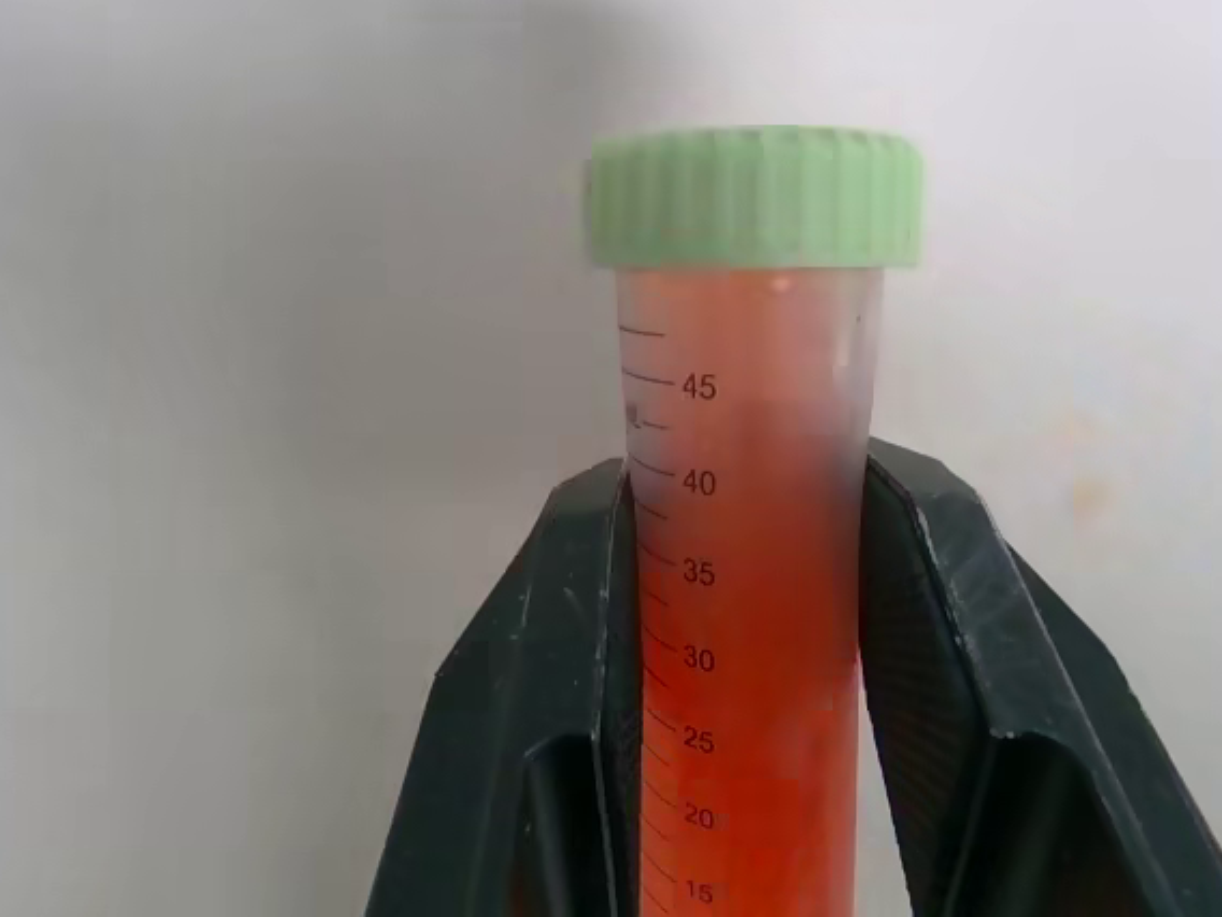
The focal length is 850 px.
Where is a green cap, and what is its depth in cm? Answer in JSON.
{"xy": [730, 196], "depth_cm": 7.0}
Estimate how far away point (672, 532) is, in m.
0.083
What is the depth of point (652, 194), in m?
0.073
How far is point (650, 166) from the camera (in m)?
0.072
